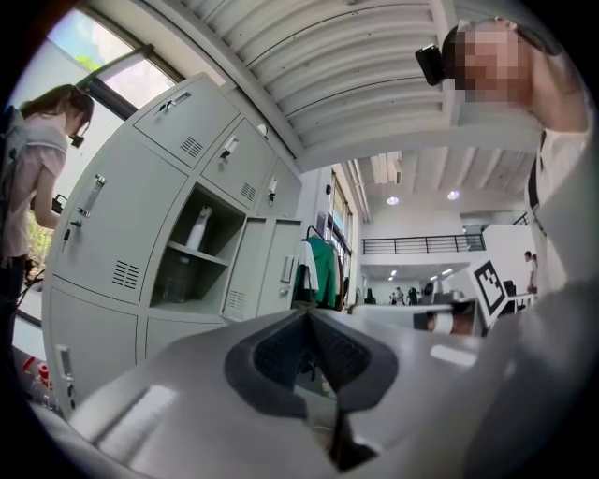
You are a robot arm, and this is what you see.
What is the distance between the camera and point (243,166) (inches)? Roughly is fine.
Around 22 in.
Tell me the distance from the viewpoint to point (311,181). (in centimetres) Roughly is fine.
Around 207 cm.
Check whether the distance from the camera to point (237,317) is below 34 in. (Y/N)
Y.
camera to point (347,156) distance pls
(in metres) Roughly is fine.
Around 1.46 m.
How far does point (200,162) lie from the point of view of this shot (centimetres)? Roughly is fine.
Around 40 cm.
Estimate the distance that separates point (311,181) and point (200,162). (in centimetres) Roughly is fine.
Around 185 cm.
